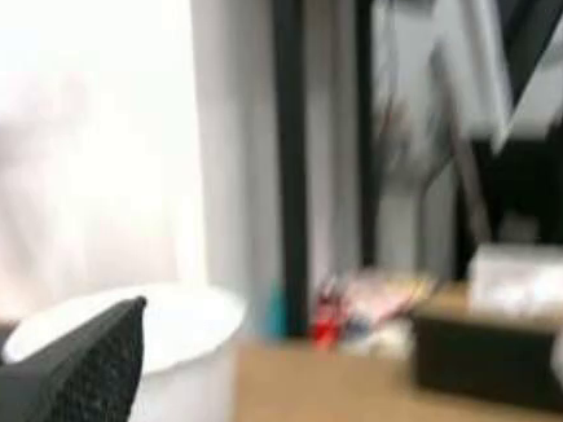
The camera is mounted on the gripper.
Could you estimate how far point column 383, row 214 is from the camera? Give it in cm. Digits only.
182.4

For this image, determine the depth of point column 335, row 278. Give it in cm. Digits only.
131.6

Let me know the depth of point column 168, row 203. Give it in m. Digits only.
0.857

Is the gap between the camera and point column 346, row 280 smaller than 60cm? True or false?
False

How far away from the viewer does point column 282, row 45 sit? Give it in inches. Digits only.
37.4

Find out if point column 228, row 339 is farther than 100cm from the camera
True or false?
False

